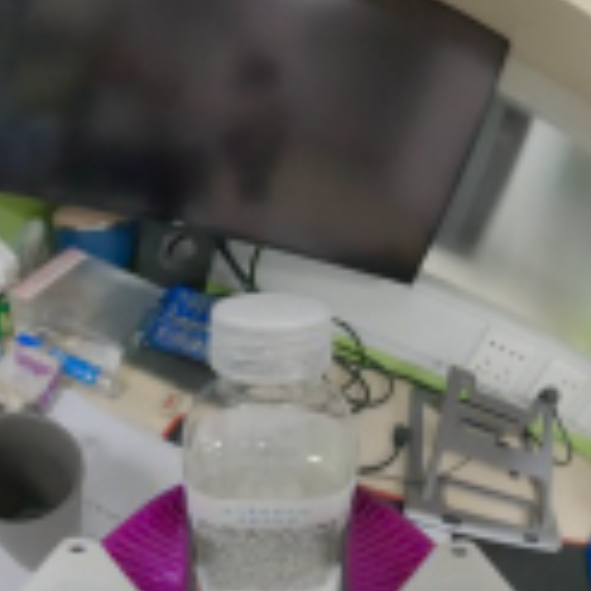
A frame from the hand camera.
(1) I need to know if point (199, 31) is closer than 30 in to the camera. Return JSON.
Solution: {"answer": true}
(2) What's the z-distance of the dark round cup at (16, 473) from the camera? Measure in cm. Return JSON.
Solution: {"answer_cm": 28.5}
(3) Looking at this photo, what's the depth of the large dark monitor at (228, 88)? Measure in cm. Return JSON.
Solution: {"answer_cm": 45.6}
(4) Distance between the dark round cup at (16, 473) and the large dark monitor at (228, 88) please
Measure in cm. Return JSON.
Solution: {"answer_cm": 47.0}
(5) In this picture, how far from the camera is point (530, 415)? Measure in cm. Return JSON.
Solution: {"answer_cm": 60.8}
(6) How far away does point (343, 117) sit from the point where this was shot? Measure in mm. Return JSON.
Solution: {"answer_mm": 486}
